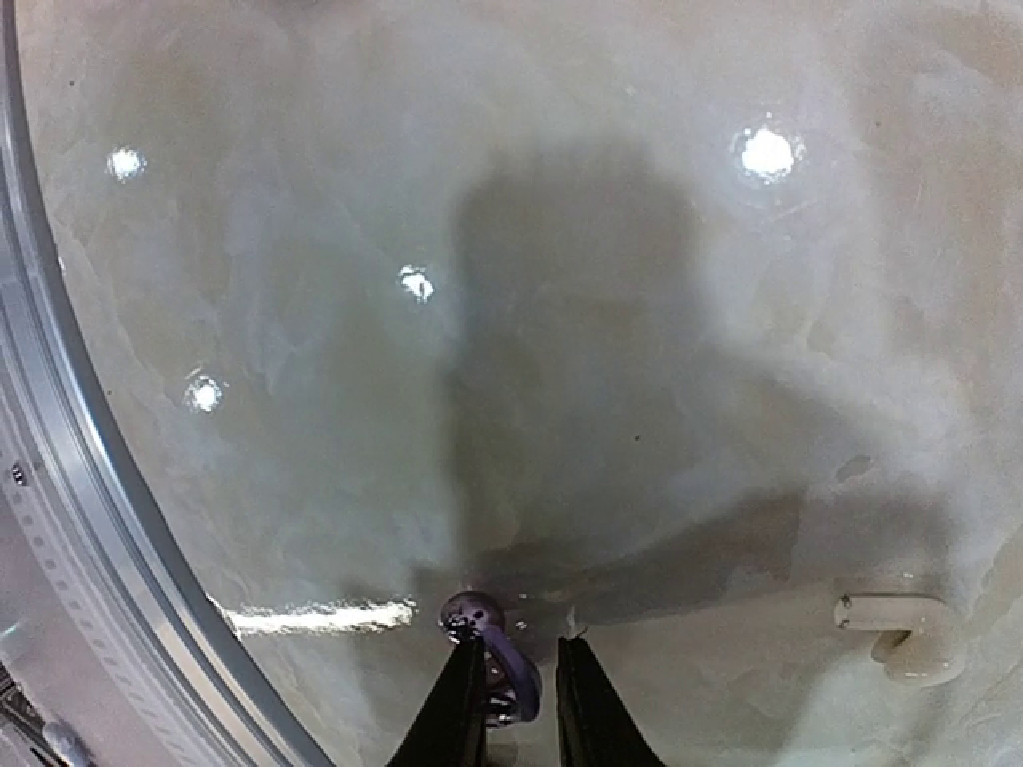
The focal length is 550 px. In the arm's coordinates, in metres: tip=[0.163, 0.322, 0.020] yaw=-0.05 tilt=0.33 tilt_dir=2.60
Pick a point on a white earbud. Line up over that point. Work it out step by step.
White earbud: pixel (921, 646)
Spot straight below the gripper: (524, 651)
Gap right in the image ≈ 0.083 m
Gap up in the image ≈ -0.001 m
Image right, in the arm's axes = (cos(yaw), sin(yaw)) = (cos(-0.05), sin(-0.05)) = (0.999, -0.050)
Image up, in the arm's axes = (-sin(yaw), cos(yaw)) = (0.050, 0.999)
Move = gap right * image right + gap up * image up = 0.083 * (0.999, -0.050) + (-0.001) * (0.050, 0.999) = (0.083, -0.005) m
Goal = tip + move = (0.163, 0.322) + (0.083, -0.005) = (0.246, 0.317) m
Distance to move = sqrt(0.083^2 + (-0.005)^2) = 0.083 m
Lined up before moving (within 0.02 m)? 0.083 >= 0.02, so no
